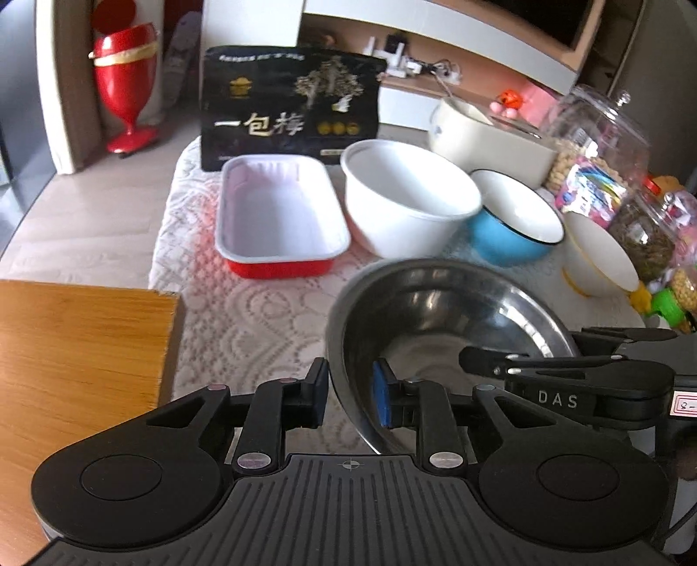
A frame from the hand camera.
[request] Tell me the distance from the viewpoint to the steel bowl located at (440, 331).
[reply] Close to 25.2 cm.
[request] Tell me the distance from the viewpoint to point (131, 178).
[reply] Close to 96.4 cm.
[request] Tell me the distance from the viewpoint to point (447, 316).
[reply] Close to 25.1 cm.
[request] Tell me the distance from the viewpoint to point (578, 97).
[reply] Close to 45.7 cm.
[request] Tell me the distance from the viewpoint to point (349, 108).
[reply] Close to 39.1 cm.
